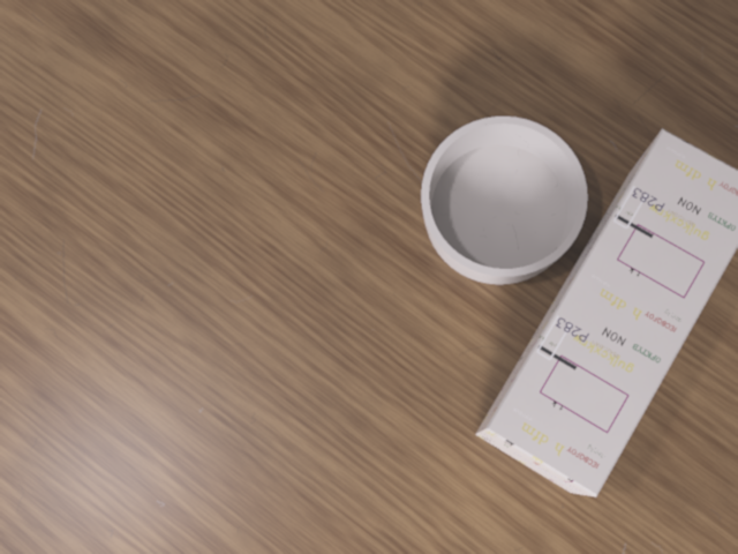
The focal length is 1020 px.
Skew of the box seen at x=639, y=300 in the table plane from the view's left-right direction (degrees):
58
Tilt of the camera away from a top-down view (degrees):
11
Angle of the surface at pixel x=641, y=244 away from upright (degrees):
90
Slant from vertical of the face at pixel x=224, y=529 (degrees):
90
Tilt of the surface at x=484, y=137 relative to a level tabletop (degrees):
86
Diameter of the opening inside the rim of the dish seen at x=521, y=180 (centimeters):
6.5
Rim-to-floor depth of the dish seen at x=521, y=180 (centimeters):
2.5
